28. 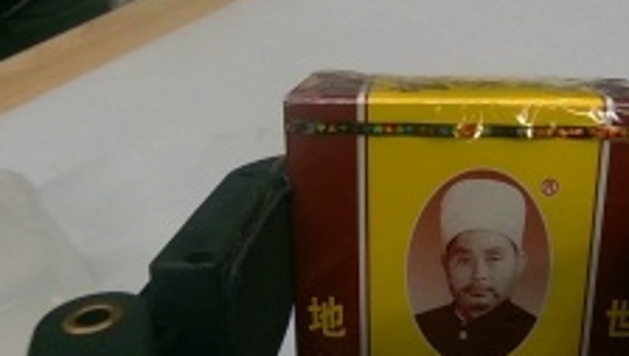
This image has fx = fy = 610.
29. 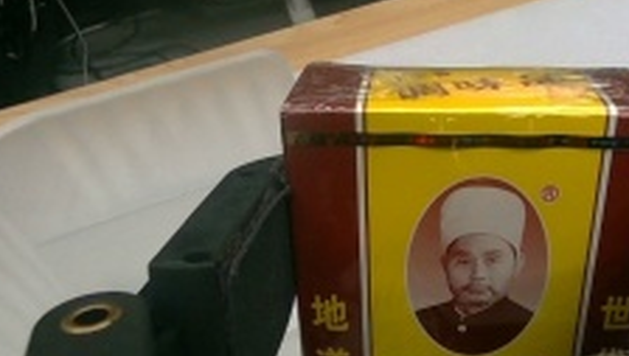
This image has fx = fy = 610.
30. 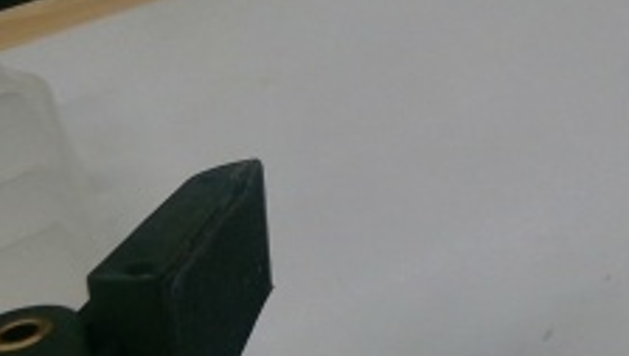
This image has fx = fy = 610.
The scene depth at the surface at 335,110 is 31.4 cm.
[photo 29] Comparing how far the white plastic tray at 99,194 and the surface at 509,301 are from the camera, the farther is the white plastic tray at 99,194.
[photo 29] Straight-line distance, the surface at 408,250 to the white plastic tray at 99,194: 22.4 cm.
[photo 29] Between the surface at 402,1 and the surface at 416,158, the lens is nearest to the surface at 416,158.
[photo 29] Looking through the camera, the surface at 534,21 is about 39.7 cm away.
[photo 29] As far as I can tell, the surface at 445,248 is 8.8 cm from the camera.
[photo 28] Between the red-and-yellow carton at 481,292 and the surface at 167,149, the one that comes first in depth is the red-and-yellow carton at 481,292.
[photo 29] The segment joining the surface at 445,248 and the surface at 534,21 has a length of 35.6 cm.
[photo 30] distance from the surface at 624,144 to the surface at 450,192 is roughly 8.8 cm
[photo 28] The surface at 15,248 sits 24.8 cm from the camera.
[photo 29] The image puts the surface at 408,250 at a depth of 8.9 cm.
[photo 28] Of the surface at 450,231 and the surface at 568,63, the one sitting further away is the surface at 568,63.
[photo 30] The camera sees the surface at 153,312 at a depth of 7.0 cm.
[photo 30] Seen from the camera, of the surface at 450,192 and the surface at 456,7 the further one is the surface at 456,7.
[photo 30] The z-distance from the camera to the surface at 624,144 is 26.8 cm.
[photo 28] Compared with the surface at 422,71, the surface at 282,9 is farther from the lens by 6.4 cm.
